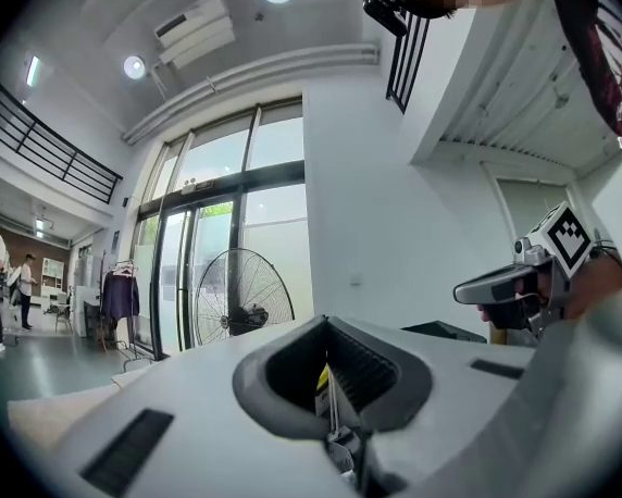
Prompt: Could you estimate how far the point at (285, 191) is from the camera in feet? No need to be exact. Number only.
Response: 6

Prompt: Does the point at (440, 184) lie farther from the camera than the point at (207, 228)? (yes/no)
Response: No.

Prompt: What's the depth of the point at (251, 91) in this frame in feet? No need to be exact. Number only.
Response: 7

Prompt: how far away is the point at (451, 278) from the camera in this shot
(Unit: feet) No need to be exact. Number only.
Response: 4

